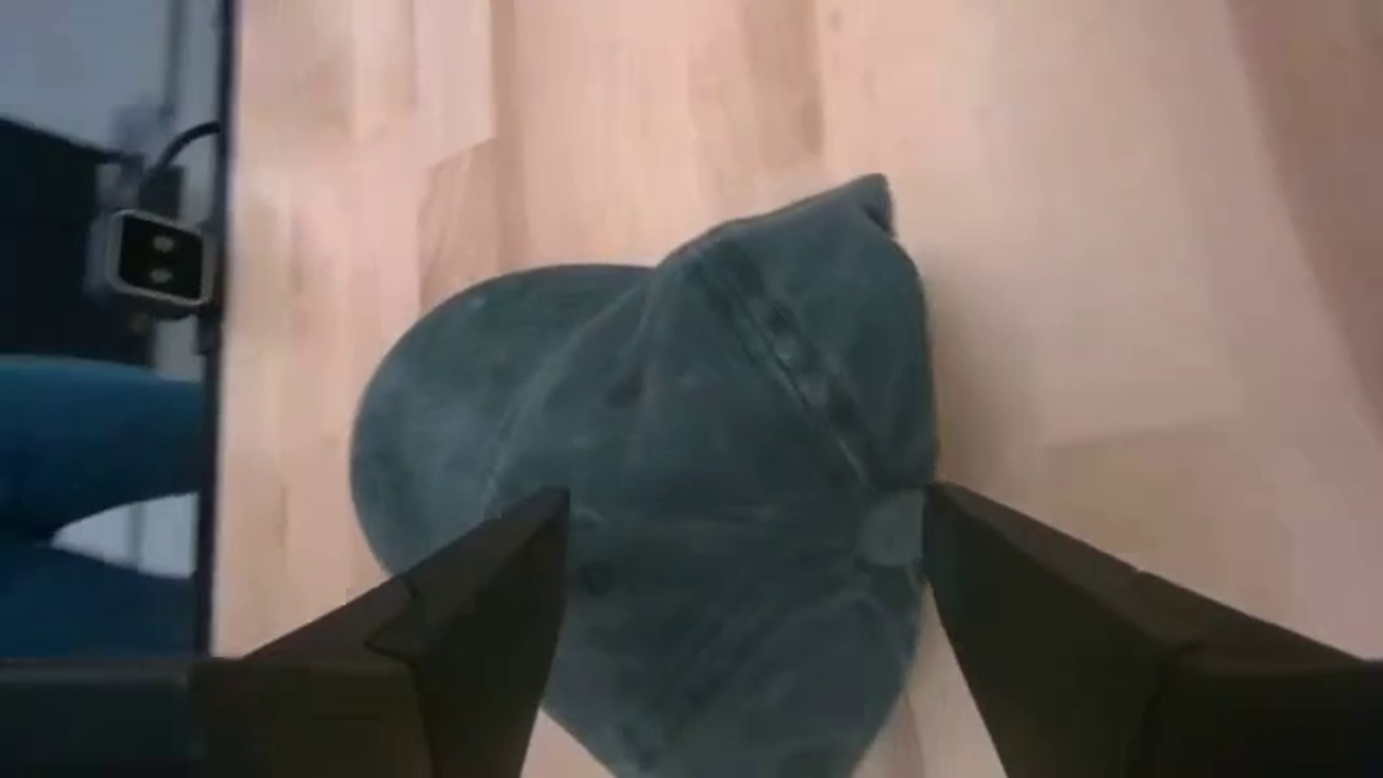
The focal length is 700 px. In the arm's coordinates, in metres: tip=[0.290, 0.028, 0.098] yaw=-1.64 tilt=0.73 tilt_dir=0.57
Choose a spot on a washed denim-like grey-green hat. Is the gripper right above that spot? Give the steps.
Washed denim-like grey-green hat: at (699, 387)
Going straight down, the gripper lands at: (823, 519)
Offset right in the picture: about -0.019 m
Offset up in the picture: about 0.026 m
Picture right, in the arm's axes = (cos(yaw), sin(yaw)) = (cos(-1.64), sin(-1.64)) = (-0.069, -0.998)
Picture up, in the arm's axes = (-sin(yaw), cos(yaw)) = (0.998, -0.069)
Move = offset right * picture right + offset up * picture up = -0.019 * (-0.069, -0.998) + 0.026 * (0.998, -0.069) = (0.027, 0.017) m
Goal = tip + move = (0.290, 0.028) + (0.027, 0.017) = (0.317, 0.045) m
Length of the move = sqrt(0.027^2 + 0.017^2) = 0.032 m
Lined up (within 0.02 m)? 0.032 >= 0.02, so no
